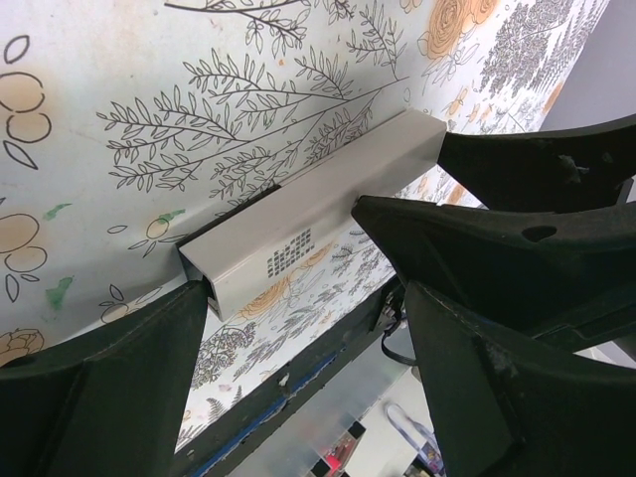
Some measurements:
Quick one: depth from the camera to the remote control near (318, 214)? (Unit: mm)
162 millimetres.
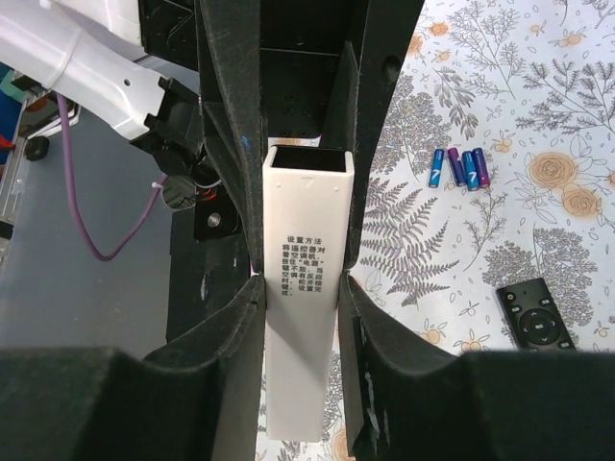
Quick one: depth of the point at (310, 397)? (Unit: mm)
172 millimetres.
